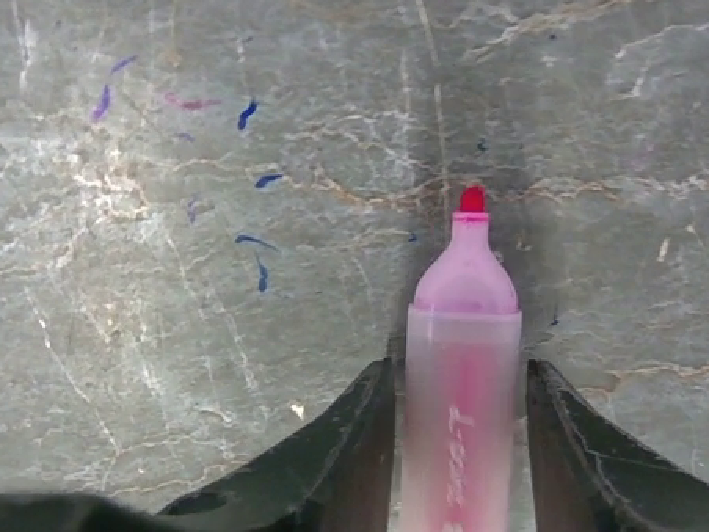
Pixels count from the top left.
**Next, the distance between the surface at (x=516, y=298) and the surface at (x=460, y=51).**
It comes to 0.052 metres.

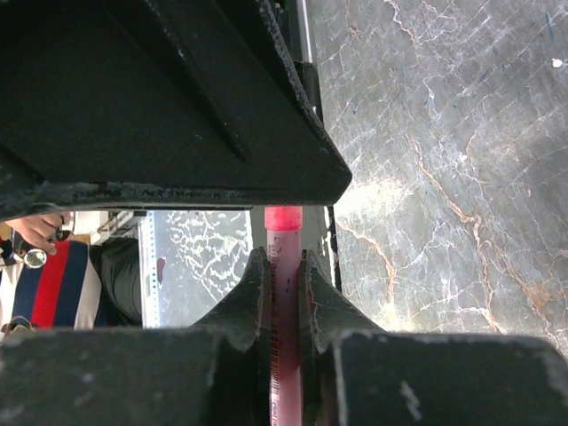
**Next, the distance between the surface at (x=423, y=195) and the surface at (x=210, y=56).**
It comes to 0.174 metres.

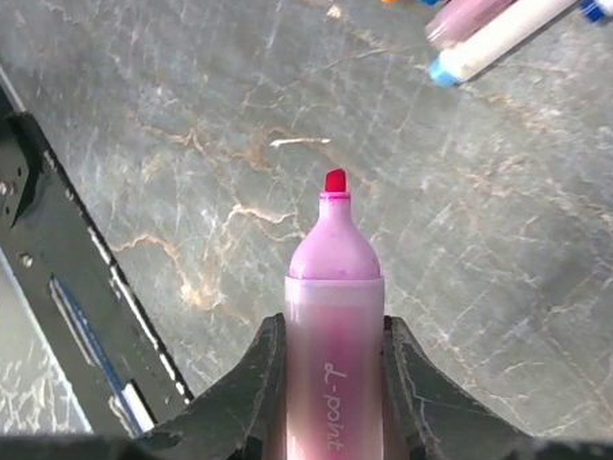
**Next, the distance between the surface at (x=463, y=259) and the surface at (x=407, y=429).**
It comes to 0.128 metres.

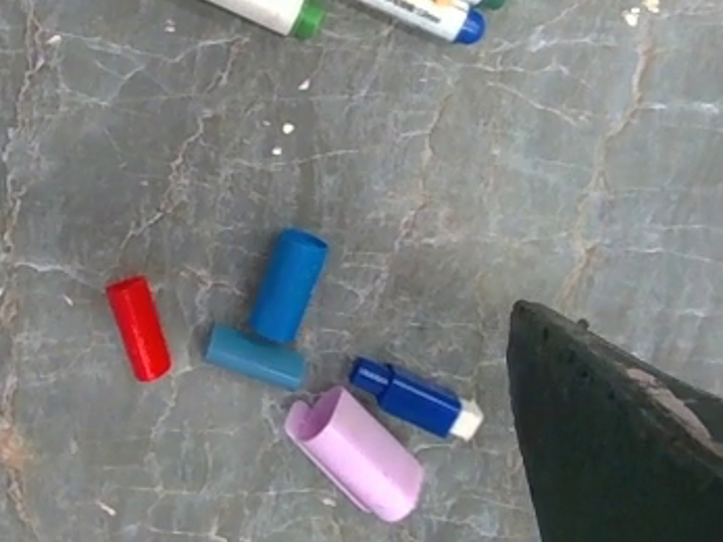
**Next, the distance between the surface at (x=399, y=274) and the surface at (x=367, y=319).**
It comes to 0.017 metres.

